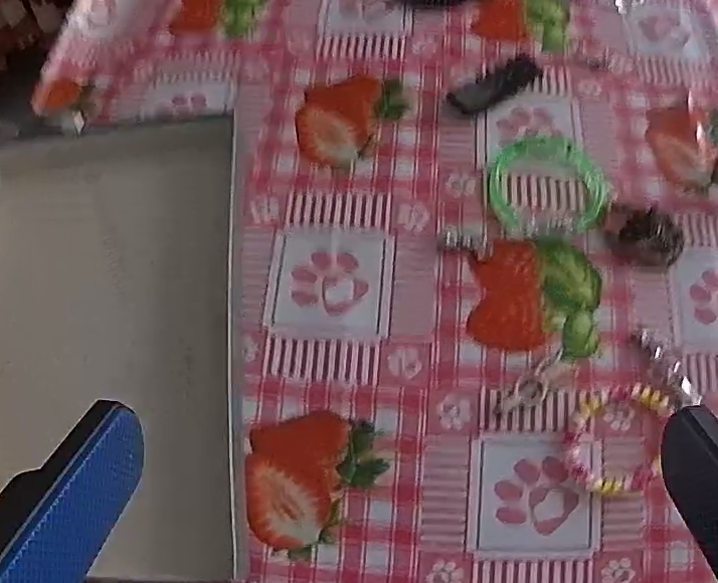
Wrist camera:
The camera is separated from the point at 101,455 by 4.1 in.
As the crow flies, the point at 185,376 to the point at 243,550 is 4.3 in.
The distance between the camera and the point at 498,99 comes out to 16.4 in.
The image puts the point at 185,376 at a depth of 14.1 in.
